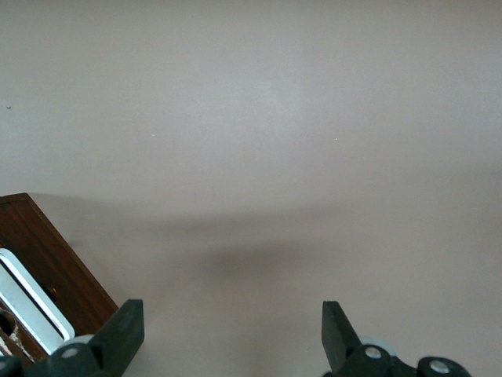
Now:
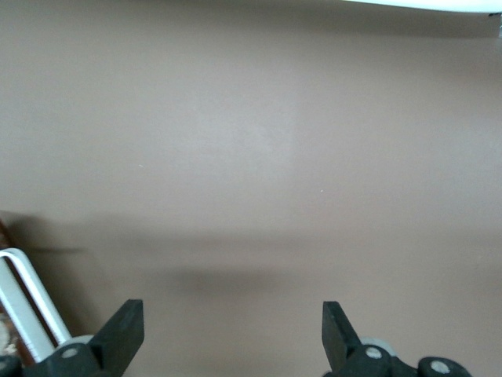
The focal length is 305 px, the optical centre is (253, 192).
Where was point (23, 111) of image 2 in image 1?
[35, 95]
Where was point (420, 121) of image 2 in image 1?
[436, 51]
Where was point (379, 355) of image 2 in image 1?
on the gripper
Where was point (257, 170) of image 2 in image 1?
[268, 126]
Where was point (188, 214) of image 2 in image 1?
[205, 178]
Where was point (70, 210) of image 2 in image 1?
[94, 185]
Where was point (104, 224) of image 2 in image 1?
[127, 195]
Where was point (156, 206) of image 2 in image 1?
[173, 173]
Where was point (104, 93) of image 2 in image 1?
[108, 67]
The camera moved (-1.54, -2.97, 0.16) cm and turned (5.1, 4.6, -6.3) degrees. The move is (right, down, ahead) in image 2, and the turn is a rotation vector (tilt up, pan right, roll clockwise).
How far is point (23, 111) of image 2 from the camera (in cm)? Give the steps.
Same point in image 1: (35, 95)
Lens distortion: small
Without the rotation = (35, 95) rotated by (-5.1, -4.6, 6.3) degrees = (14, 94)
Parallax in y = 94 − 111 = -17 px
Pixels from centre = 94 − 192 = -98 px
Depth = (focal length × move down − pixels from centre × move ahead) / parallax = (305 × (-2.97) − (-98) × 0.16) / (-17) = (-905.85 − (-15.68)) / (-17) = -890.17 / (-17) = 52.4 cm
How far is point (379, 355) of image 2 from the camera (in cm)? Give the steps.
Same point in image 1: it moves with the camera, so can't triangulate
Depth ≈ 10.2 cm
